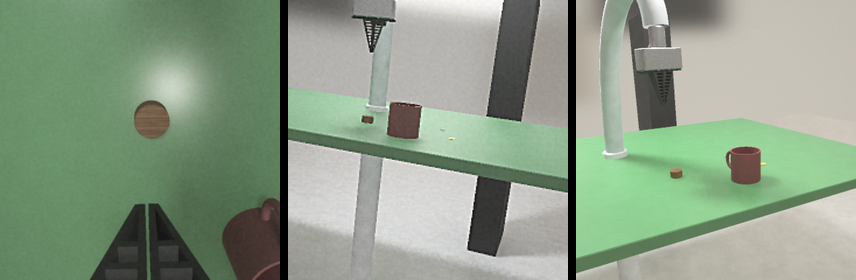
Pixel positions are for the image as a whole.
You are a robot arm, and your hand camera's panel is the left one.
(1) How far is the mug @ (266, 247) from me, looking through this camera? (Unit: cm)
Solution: Roughly 30.2 centimeters from the viewpoint.
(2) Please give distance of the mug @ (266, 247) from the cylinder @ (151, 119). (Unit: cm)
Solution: Around 17.6 centimeters.
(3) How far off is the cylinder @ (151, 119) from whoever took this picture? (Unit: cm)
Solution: The cylinder @ (151, 119) sits about 29.6 centimeters away.
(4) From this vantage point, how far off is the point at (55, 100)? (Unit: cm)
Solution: Depth: 30.8 centimeters.
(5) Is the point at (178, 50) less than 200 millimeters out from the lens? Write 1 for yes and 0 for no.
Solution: 0
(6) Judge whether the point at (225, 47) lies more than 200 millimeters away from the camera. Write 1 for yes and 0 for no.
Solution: 1
